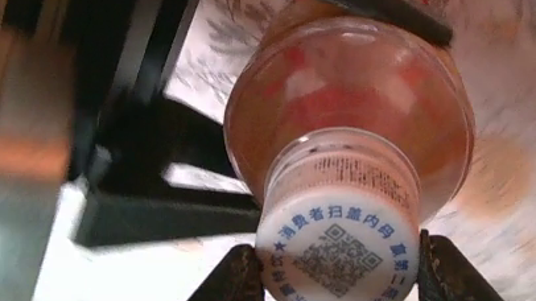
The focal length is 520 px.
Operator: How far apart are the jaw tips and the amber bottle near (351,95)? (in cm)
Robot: The amber bottle near (351,95) is 3.7 centimetres away.
